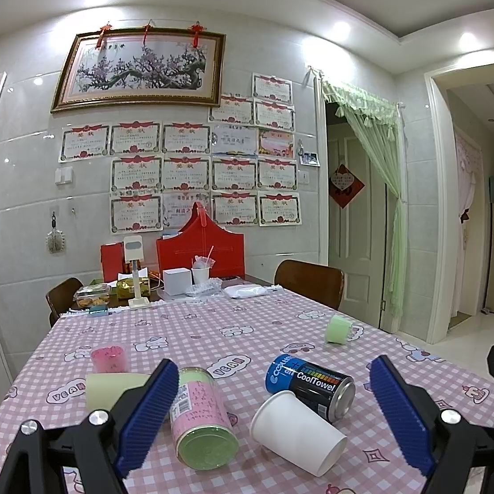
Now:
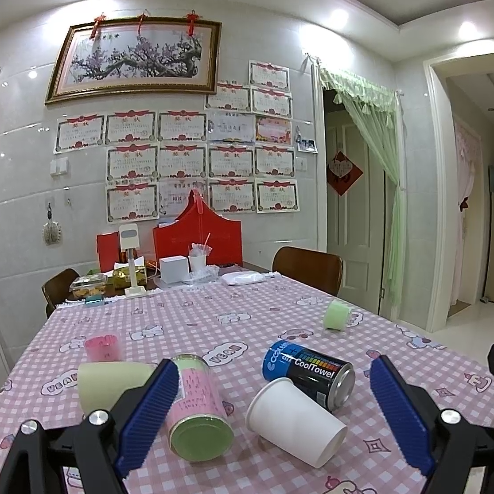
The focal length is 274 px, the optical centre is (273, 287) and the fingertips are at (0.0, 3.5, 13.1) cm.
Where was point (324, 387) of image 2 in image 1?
[325, 400]
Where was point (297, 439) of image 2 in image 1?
[299, 450]
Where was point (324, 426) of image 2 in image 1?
[325, 438]
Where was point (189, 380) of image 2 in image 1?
[195, 392]
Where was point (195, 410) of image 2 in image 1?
[202, 421]
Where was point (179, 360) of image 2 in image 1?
[184, 371]
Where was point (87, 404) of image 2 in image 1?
[90, 409]
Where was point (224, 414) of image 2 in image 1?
[229, 425]
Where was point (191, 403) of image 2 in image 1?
[197, 414]
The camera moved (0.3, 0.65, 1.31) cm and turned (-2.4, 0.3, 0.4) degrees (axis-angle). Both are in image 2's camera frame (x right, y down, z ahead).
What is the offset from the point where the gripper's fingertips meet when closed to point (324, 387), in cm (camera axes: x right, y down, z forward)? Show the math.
In image 1: (325, 400)
Lens distortion: small
Without the rotation = (325, 400) rotated by (2.4, -0.3, -0.4) degrees = (323, 386)
Disparity in x = 323 - 324 = -1 px, too small to triangulate
Depth by eye ≈ 29.8 cm
Right of the camera ≈ 5.9 cm
Down from the camera ≈ 11.7 cm
Offset = (right, down, depth) - fingertips = (5.9, 11.7, 29.8) - (0.0, 3.5, 13.1) = (5.9, 8.2, 16.7) cm
Between the fingers? no
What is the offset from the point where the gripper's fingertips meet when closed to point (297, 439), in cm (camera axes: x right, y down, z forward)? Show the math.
In image 1: (299, 450)
Lens distortion: too large to triangulate
Depth by eye ≈ 22.6 cm
Right of the camera ≈ 2.2 cm
Down from the camera ≈ 14.2 cm
Offset = (right, down, depth) - fingertips = (2.2, 14.2, 22.6) - (0.0, 3.5, 13.1) = (2.2, 10.7, 9.5) cm
Between the fingers? no
